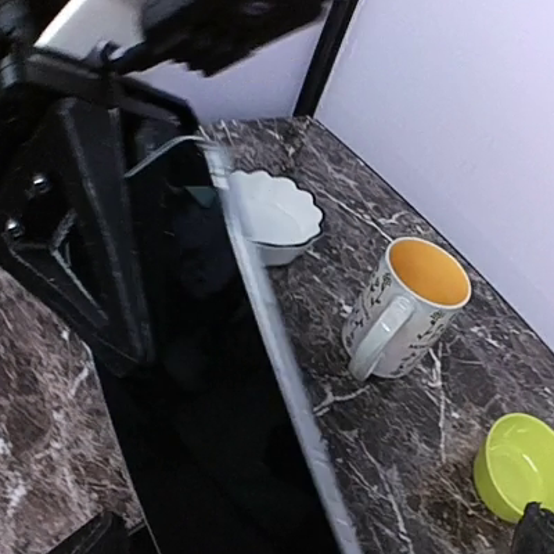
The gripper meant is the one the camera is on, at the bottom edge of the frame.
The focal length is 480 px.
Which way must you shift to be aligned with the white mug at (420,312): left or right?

right

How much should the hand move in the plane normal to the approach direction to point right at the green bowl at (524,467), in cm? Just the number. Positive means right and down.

(21, 25)

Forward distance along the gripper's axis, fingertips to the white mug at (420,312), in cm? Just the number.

29

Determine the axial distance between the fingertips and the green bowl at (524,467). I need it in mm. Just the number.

262

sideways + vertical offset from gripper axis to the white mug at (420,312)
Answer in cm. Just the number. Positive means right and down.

(8, 9)

